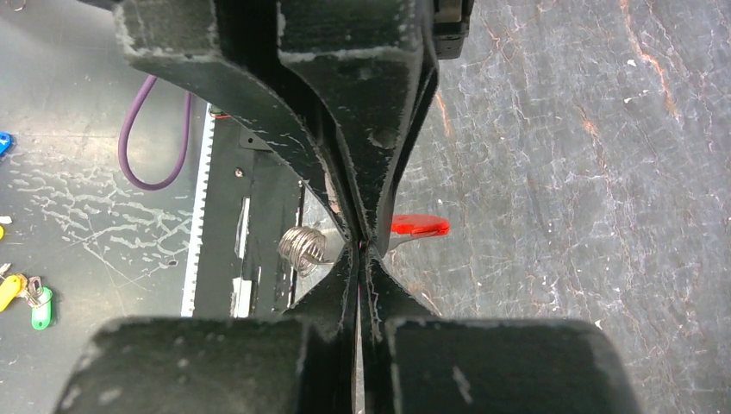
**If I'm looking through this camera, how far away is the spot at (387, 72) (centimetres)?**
It's 6.1 cm away.

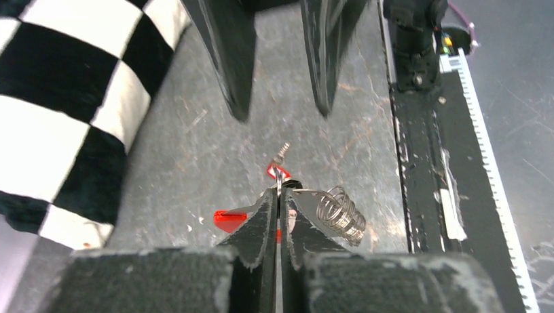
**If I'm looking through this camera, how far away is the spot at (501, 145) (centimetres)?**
It's 41.8 cm away.

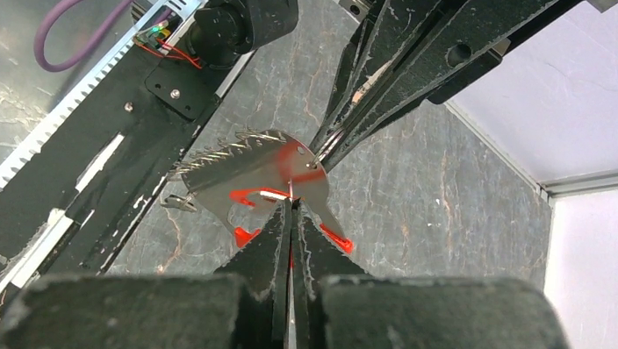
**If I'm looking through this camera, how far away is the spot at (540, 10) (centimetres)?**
It's 12.4 cm away.

